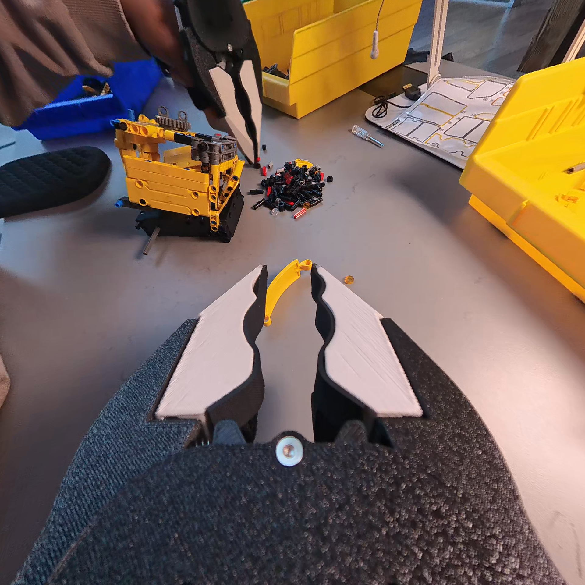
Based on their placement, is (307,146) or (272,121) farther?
(272,121)

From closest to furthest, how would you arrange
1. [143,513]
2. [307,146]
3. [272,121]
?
[143,513], [307,146], [272,121]

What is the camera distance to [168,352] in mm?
80

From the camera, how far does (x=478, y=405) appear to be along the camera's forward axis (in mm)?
161

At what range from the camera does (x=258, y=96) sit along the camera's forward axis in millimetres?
300

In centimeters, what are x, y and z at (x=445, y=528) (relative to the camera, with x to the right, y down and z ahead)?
(2.6, 4.0, 4.2)

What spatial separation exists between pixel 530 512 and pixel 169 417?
195mm

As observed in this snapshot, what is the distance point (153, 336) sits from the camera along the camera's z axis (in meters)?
0.217

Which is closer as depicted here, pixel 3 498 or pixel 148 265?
pixel 3 498

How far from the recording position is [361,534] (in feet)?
0.134

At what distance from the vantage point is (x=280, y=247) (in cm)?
25.5

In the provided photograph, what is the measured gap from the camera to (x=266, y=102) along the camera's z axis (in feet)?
1.386

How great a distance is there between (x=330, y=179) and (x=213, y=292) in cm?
19.4

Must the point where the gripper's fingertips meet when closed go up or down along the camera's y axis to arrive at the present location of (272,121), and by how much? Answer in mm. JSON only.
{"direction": "up", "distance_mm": 267}

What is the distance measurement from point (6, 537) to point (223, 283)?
213 millimetres

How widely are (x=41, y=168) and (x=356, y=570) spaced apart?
54.5 cm

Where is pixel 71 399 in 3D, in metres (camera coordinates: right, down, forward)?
(-0.175, 0.085, 0.194)

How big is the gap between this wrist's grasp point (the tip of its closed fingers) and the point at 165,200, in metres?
0.157

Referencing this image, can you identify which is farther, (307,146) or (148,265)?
(307,146)

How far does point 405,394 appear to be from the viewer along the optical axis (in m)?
0.067

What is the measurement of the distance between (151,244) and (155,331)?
104 mm

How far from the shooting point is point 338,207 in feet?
0.908

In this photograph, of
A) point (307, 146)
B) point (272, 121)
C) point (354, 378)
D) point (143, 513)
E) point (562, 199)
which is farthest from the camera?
point (272, 121)

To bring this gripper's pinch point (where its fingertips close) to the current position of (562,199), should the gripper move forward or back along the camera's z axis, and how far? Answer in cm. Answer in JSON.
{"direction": "forward", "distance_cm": 8.5}

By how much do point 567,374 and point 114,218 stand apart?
46.1cm

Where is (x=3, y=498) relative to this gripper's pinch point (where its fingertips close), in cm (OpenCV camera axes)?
(-19.3, 15.2, 1.1)

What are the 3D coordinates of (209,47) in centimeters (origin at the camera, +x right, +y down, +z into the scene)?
(-8.2, -24.0, 24.1)
